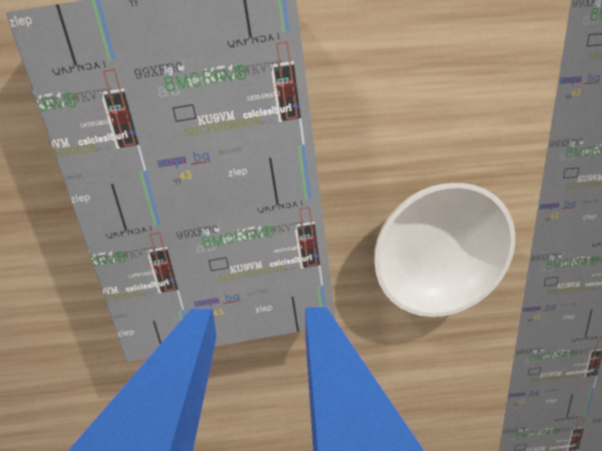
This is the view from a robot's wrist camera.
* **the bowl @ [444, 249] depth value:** 261 millimeters
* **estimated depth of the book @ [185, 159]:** 189 millimeters
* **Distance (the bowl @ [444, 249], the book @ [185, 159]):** 184 millimeters
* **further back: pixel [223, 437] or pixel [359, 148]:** pixel [223, 437]
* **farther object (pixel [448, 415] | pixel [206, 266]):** pixel [448, 415]
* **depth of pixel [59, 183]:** 217 millimeters
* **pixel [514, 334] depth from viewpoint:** 298 millimeters
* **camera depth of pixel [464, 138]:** 243 millimeters
